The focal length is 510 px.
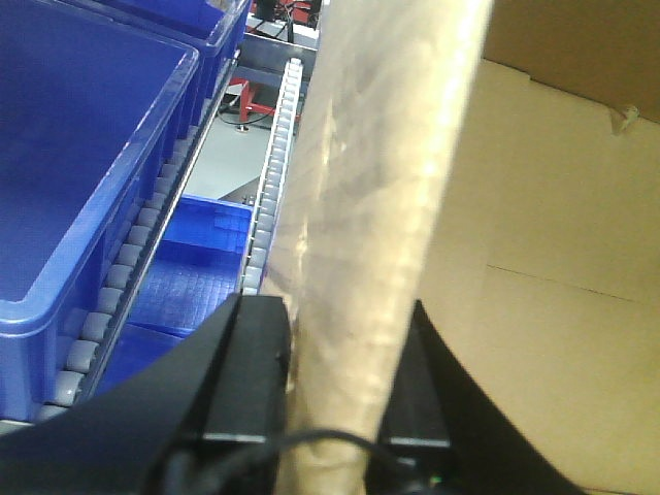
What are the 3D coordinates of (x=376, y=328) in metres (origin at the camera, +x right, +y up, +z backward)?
(0.008, -0.014, -0.071)

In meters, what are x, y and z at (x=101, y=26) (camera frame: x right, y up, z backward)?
(-0.265, 0.245, -0.631)

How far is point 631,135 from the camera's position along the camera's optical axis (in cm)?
35.3

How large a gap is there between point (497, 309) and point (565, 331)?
51 millimetres

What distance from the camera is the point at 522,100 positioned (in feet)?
1.11

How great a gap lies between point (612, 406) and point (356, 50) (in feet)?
1.17

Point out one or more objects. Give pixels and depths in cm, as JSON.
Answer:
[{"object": "large blue bin", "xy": [83, 156], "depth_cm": 68.8}]

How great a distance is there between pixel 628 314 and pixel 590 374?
0.177 feet

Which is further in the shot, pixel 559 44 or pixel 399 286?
pixel 559 44

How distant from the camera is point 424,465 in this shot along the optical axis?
7.5 centimetres

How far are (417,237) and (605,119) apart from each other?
13.34 inches

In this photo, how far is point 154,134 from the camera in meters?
0.48

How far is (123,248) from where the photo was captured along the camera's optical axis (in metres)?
0.58

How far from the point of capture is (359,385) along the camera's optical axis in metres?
0.07

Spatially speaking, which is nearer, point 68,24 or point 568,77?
point 568,77

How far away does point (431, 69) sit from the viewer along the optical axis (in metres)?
0.07

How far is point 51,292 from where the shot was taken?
13.19 inches

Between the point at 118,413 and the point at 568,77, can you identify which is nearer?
the point at 118,413
